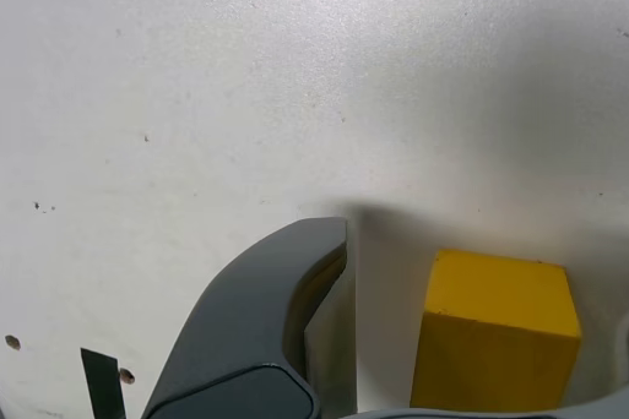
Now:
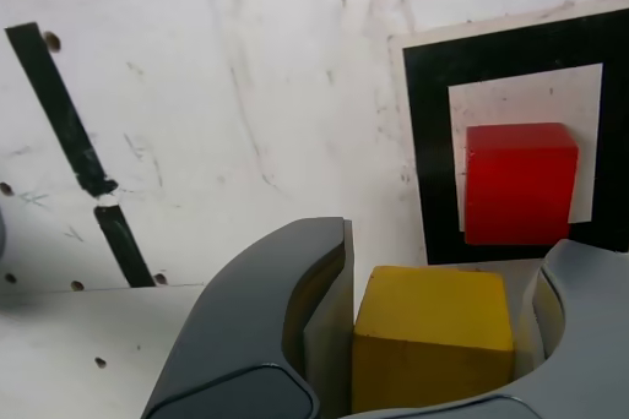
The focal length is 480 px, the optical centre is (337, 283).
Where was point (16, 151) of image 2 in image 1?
[47, 412]
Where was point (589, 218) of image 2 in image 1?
out of view
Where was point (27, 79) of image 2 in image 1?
[86, 382]
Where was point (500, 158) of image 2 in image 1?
out of view
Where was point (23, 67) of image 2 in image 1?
[86, 375]
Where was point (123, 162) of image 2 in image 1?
out of view
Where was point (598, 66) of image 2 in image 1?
out of view
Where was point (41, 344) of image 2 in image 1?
out of view
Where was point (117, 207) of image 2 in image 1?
out of view
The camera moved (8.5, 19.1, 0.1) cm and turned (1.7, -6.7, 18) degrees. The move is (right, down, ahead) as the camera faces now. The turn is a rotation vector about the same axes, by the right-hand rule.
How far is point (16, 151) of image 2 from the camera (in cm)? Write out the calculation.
In image 1: (47, 412)
Lens distortion: small
With the camera's turn undone = (47, 412) rotated by (-1.7, 6.7, -18) degrees = (168, 491)
Parallax in y = 491 - 151 = 340 px
Pixels from centre = 491 - 283 = 208 px
Depth = (focal length · move down - pixels from centre · move ahead) / parallax = (480 · 19.1 - 208 · 0.1) / 340 = (9168 - 20.8) / 340 = 9147.2 / 340 = 26.9 cm
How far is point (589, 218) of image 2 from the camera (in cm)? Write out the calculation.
In image 1: out of view, so can't triangulate
Estimated depth ≈ 22.5 cm
